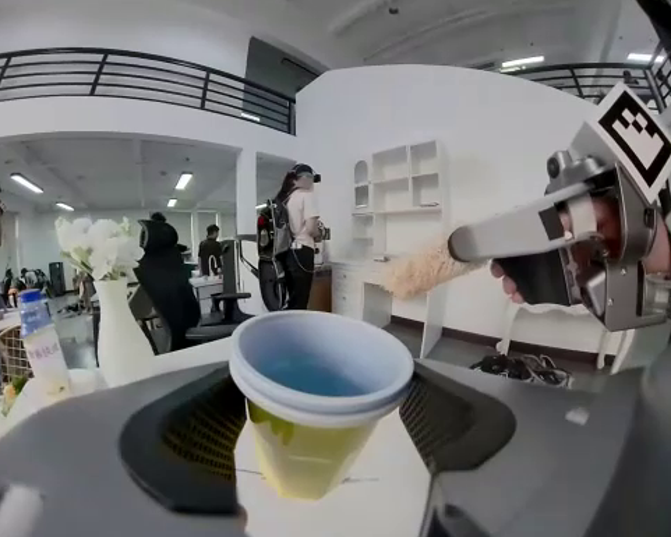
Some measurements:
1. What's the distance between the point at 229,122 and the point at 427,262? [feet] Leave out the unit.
10.9
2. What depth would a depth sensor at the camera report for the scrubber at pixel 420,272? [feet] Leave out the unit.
0.5
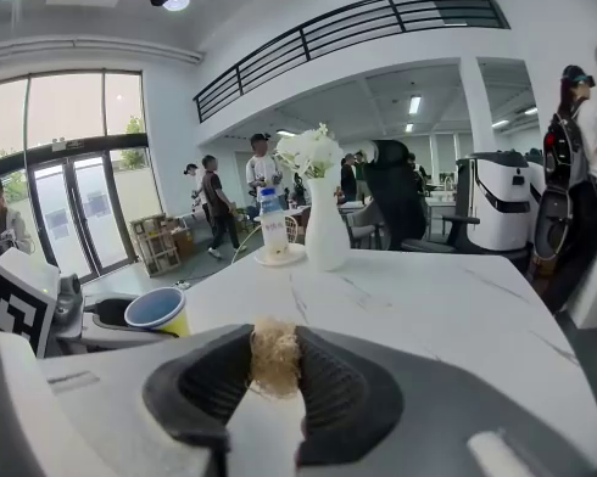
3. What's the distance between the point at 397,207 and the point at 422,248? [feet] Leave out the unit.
1.2
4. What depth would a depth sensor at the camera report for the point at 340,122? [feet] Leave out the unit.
14.7
